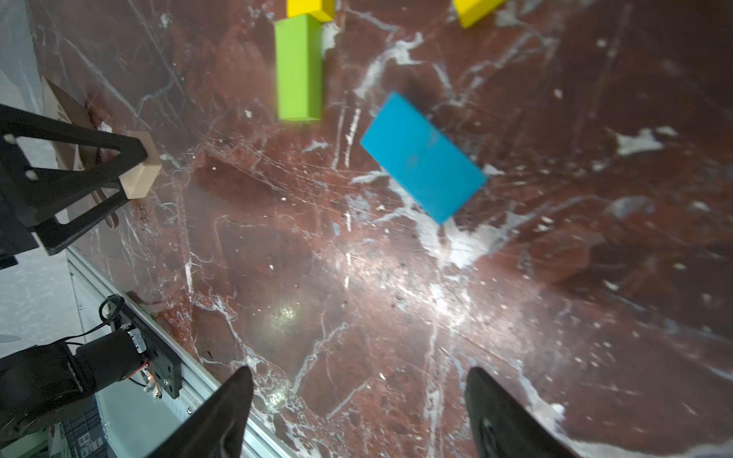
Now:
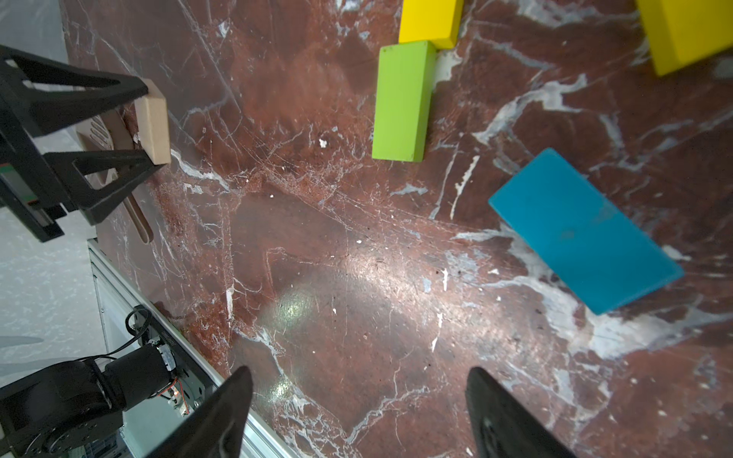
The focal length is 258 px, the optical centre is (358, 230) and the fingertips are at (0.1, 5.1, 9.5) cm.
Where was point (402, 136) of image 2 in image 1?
[298, 98]
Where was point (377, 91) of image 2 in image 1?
[277, 61]
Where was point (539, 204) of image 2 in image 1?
[394, 139]
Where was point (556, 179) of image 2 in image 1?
[402, 117]
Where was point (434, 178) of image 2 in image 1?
[331, 133]
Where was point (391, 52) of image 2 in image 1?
[283, 26]
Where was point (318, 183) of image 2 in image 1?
[248, 150]
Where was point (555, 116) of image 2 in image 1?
[405, 69]
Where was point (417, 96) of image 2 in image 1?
[305, 62]
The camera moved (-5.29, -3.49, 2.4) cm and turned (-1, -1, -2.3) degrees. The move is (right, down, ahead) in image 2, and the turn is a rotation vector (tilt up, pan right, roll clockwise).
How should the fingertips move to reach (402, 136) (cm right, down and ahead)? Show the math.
Match in image 1: (298, 98)
Lens distortion: small
Corrected for the turn = (298, 98) rotated by (1, 1, 2.3) degrees = (308, 91)
Shift in x = 308 - 402 = -94 px
Pixels from centre = 308 - 358 = -50 px
Depth = (focal length * move right - pixels from centre * move ahead) / shift = (258 * (-5.29) - (-50) * 2.4) / (-94) = (-1364.82 - (-120)) / (-94) = -1244.82 / (-94) = 13.2 cm
Right of the camera ~ 2.3 cm
Down from the camera ~ -4.5 cm
From the fingertips = (right, down, depth) - fingertips = (2.3, -4.5, 13.2) - (0.1, 5.1, 9.5) = (2.2, -9.6, 3.7) cm
Is that point where the fingertips would close? no
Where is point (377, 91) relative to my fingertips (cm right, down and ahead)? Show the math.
Match in image 1: (277, 61)
Lens distortion: small
Corrected for the turn = (277, 61) rotated by (1, 1, 2.3) degrees = (288, 52)
Shift in x = 288 - 377 = -89 px
Pixels from centre = 288 - 358 = -70 px
Depth = (focal length * move right - pixels from centre * move ahead) / shift = (258 * (-5.29) - (-70) * 2.4) / (-89) = (-1364.82 - (-168)) / (-89) = -1196.82 / (-89) = 13.4 cm
Right of the camera ~ 1.0 cm
Down from the camera ~ -6.8 cm
From the fingertips = (right, down, depth) - fingertips = (1.0, -6.8, 13.4) - (0.1, 5.1, 9.5) = (0.9, -11.9, 3.9) cm
Is that point where the fingertips would close? no
